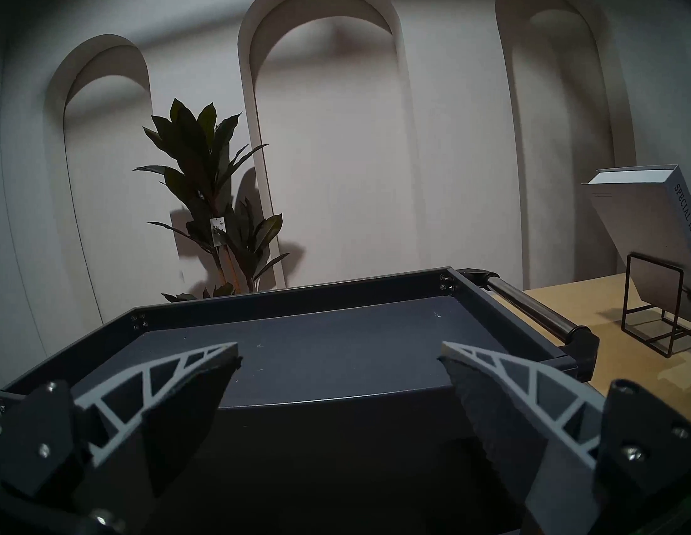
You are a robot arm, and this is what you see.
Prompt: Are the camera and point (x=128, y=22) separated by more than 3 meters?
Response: no

